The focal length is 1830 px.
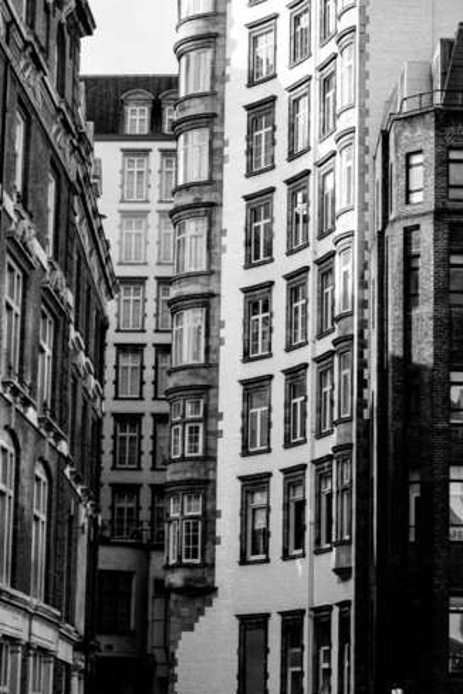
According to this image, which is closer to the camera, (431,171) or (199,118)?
(431,171)

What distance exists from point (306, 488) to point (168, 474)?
769 cm

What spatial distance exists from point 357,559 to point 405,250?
10894 millimetres

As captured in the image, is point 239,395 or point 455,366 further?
point 239,395

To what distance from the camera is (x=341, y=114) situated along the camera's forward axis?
224ft

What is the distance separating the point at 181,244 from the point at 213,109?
5.70 meters

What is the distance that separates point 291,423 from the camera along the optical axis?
227ft

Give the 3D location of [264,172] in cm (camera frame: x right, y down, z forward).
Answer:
(133, -698, 7305)

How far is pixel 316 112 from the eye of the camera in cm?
7070

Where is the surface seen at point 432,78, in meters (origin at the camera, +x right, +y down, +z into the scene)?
(7.12, -9.52, 64.92)

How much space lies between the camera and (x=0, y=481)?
41.9 meters

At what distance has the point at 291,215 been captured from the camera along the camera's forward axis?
234 ft

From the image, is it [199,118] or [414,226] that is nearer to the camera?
[414,226]

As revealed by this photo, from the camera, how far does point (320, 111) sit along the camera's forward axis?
7052 centimetres

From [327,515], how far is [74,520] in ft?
41.2

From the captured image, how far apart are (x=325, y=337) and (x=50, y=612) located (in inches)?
877

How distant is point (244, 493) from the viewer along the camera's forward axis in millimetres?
70479

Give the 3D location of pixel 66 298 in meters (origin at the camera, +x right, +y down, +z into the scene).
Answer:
(-4.70, -1.37, 51.84)

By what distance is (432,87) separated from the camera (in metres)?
64.9

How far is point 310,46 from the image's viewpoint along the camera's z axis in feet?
236

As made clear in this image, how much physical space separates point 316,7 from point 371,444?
1899cm
